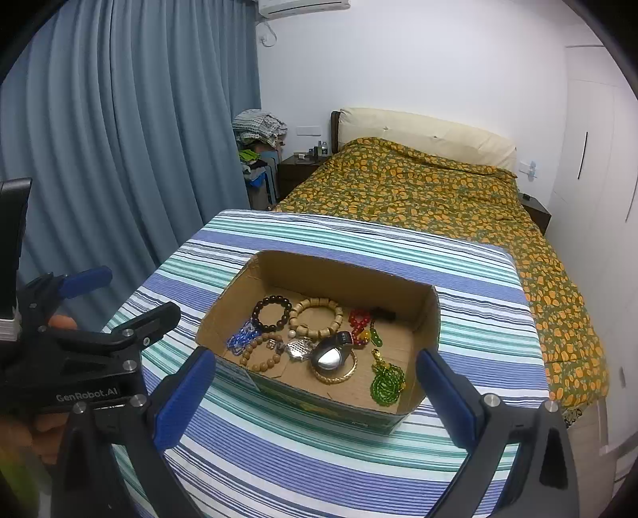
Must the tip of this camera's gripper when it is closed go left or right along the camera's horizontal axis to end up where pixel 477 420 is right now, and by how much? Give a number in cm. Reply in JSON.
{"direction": "right", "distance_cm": 5.4}

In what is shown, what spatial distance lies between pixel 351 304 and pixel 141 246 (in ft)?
4.526

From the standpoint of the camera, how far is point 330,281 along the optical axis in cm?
39.0

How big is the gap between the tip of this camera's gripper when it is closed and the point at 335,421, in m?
0.211

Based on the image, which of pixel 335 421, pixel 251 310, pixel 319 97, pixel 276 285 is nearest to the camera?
pixel 335 421

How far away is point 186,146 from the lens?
1331mm

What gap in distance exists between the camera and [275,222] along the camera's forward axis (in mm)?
654

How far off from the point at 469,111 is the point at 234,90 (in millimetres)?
2088

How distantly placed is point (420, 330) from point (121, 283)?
152.7 cm

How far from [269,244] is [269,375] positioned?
0.337 meters

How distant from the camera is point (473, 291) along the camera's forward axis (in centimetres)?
42.4

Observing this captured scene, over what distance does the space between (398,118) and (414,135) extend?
19.8 centimetres

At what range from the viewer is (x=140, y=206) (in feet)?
3.716

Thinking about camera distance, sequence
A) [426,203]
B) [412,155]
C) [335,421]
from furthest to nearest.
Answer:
[412,155]
[426,203]
[335,421]

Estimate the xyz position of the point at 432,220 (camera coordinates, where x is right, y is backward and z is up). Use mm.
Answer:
(652, -1218, 302)

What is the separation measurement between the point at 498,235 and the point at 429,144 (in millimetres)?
1034

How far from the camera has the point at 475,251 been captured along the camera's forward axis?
1.709 feet

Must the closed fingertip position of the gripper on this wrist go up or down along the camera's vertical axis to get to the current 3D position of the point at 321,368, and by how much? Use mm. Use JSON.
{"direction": "down", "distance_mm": 93}

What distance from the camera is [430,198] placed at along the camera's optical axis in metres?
1.406

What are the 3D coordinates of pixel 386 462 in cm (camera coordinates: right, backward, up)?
(8.8, -22.5, -22.8)

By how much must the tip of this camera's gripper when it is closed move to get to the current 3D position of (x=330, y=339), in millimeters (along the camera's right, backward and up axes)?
(19, -168, -43)

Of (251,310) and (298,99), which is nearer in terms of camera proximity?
(251,310)

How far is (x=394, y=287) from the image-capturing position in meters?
0.349

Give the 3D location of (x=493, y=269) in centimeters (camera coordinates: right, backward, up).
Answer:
(42.5, -46.8, 1.4)

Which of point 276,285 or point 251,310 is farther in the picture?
point 276,285

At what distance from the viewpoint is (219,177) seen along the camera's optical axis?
1.638 m

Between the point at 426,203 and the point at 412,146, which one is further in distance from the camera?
the point at 412,146
